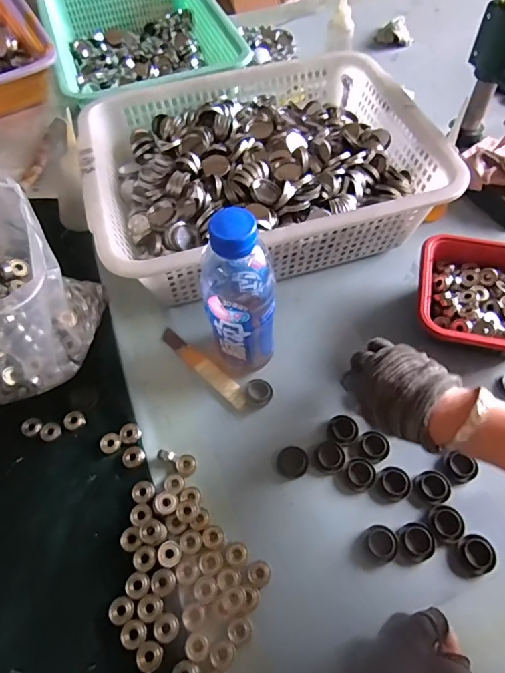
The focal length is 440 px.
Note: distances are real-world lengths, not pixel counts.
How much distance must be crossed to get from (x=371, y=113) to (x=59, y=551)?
678 mm

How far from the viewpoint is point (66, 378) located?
1.570 feet

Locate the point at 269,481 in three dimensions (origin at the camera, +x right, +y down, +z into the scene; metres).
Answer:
(0.017, 0.148, 0.452)

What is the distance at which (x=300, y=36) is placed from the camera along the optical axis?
0.980m

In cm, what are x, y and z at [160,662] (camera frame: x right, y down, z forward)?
(-7.7, 27.5, 37.3)

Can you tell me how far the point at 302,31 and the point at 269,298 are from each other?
849 millimetres

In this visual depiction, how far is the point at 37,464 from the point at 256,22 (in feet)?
3.392

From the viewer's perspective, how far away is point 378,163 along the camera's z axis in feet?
1.913

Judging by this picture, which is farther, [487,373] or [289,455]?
[487,373]

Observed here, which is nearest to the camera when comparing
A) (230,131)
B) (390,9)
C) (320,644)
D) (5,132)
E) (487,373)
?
(320,644)

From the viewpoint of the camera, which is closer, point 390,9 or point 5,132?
point 5,132

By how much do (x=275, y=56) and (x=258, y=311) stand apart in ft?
2.350

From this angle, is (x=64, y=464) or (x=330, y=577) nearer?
(x=330, y=577)

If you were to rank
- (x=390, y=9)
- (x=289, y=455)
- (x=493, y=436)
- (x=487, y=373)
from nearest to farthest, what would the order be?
(x=493, y=436) < (x=289, y=455) < (x=487, y=373) < (x=390, y=9)

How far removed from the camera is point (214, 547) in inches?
16.50

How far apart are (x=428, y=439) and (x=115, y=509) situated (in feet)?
0.997

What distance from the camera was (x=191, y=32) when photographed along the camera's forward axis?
86.5 centimetres

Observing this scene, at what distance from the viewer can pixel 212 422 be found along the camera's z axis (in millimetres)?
489

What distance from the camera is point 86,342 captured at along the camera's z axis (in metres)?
0.495

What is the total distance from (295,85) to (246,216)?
0.424 meters

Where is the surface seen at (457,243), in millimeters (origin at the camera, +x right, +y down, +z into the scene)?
(254, -116, 550)

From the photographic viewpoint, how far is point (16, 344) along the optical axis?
452 mm

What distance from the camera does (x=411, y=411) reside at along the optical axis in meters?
0.371
